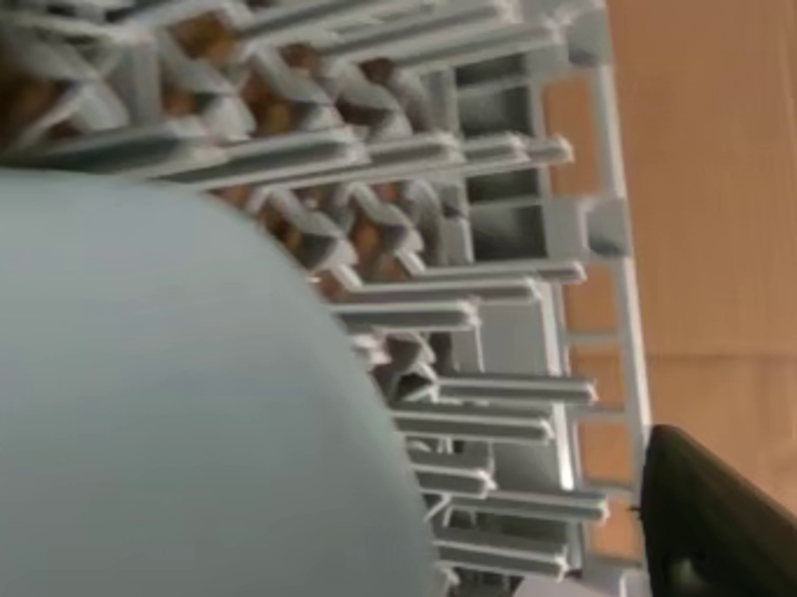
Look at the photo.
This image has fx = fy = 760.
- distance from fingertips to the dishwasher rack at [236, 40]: 20.8 cm
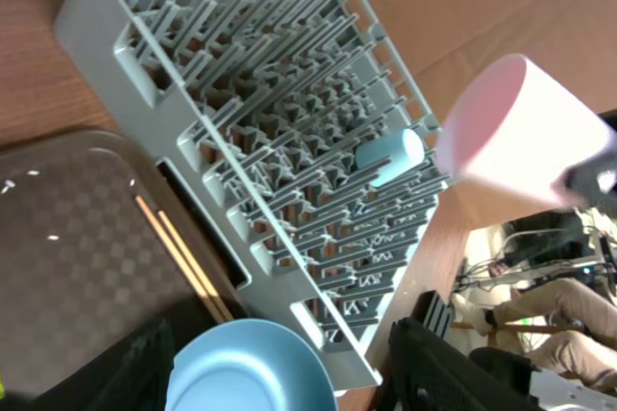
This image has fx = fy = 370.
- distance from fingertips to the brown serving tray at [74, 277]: 26.1 cm
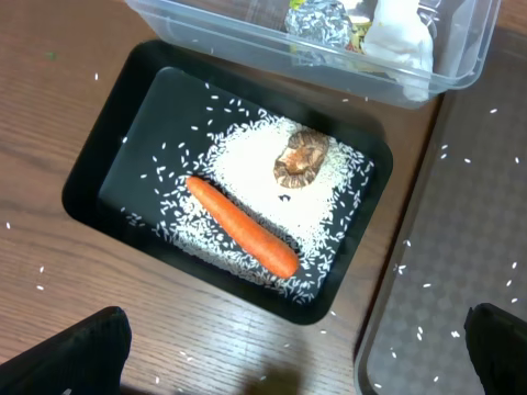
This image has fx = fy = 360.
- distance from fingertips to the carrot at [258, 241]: 24.6 cm
